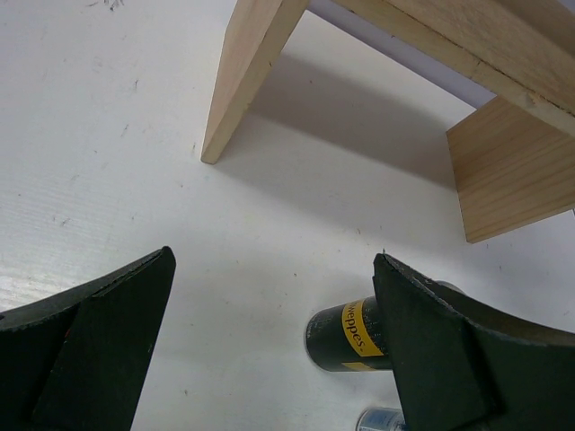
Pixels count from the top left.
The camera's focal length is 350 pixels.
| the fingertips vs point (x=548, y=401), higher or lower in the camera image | higher |
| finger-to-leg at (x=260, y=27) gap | 17.0cm |
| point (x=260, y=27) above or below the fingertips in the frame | above |
